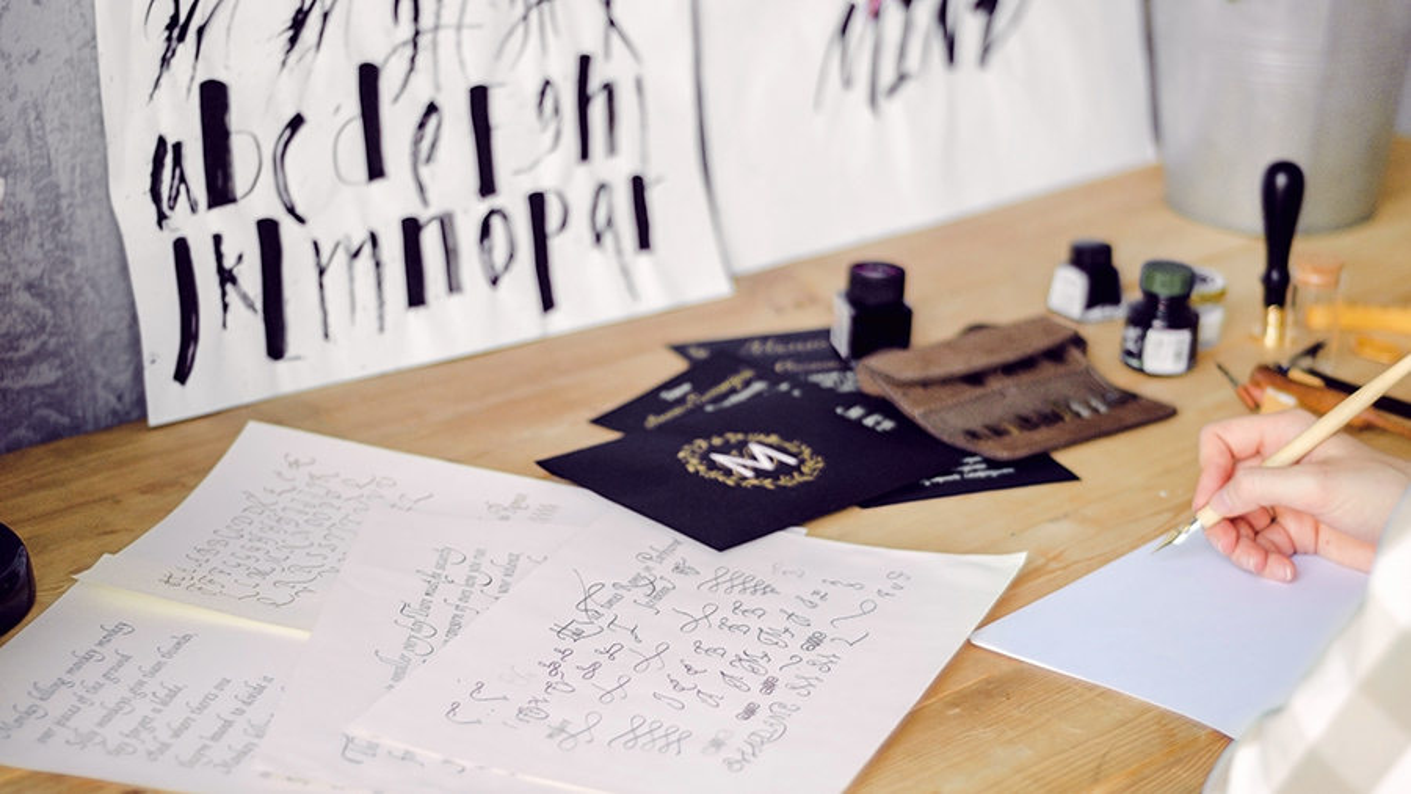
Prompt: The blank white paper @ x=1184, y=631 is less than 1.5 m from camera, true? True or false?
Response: true

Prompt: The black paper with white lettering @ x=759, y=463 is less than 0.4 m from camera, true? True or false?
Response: false

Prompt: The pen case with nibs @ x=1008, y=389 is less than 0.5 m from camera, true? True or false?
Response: false

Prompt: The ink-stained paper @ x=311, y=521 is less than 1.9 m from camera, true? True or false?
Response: true

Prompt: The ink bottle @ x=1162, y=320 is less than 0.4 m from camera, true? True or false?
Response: false

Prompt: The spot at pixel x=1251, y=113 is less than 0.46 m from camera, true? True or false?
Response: false

